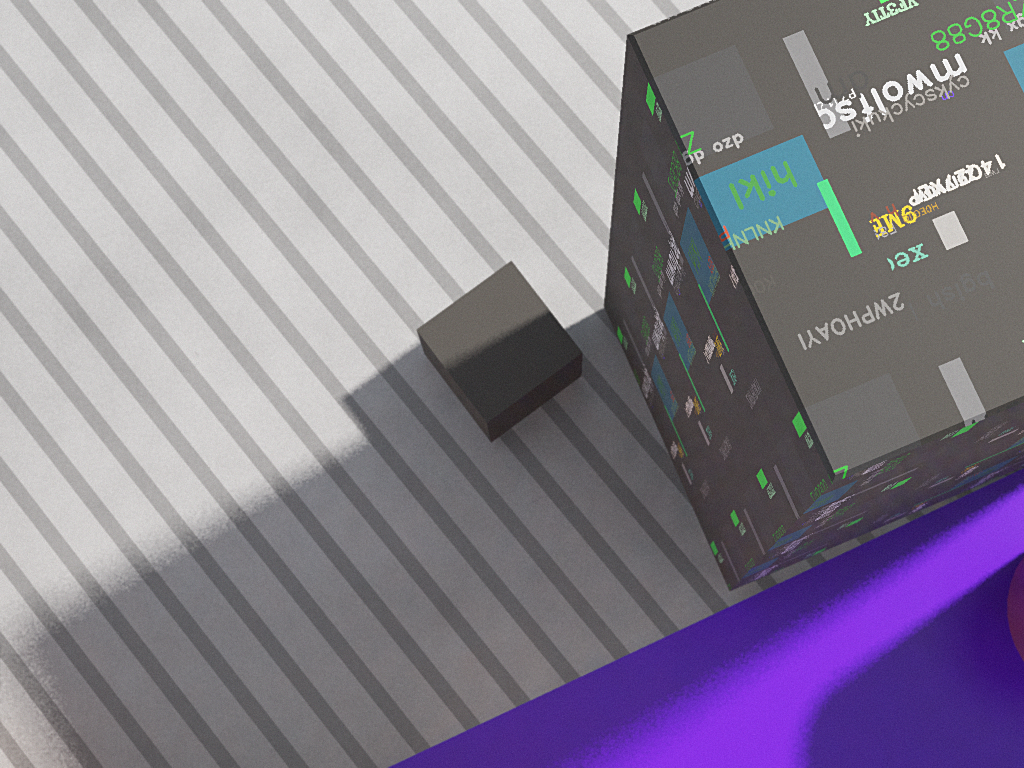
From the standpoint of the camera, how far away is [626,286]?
1.301 ft

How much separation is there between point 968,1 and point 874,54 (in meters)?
0.016

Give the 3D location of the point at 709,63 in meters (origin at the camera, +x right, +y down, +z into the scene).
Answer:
(0.029, -0.047, 0.281)

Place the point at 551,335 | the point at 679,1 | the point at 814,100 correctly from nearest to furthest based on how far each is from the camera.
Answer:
the point at 814,100
the point at 551,335
the point at 679,1

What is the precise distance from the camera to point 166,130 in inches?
18.21

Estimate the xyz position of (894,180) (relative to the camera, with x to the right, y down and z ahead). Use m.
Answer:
(0.055, -0.029, 0.277)

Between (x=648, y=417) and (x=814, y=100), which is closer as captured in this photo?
(x=814, y=100)

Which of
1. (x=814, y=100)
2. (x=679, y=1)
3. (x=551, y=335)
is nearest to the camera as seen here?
(x=814, y=100)

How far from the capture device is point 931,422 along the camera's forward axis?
10.62 inches

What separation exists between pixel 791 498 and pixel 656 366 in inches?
3.88

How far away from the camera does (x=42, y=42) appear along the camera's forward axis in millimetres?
468

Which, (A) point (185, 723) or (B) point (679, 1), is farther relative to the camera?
(B) point (679, 1)

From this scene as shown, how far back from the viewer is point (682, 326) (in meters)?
0.345

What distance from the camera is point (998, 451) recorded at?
0.351 meters

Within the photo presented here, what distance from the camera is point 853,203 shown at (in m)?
0.276

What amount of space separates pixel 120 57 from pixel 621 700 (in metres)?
0.195

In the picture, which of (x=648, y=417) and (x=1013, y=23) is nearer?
(x=1013, y=23)

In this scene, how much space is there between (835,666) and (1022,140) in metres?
0.184

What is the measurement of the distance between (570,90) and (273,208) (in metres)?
0.077

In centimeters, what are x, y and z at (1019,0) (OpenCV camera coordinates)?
(7.4, -5.6, 28.2)

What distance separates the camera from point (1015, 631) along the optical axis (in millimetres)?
429

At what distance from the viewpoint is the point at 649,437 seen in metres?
0.445

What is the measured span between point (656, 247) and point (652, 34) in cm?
6.2
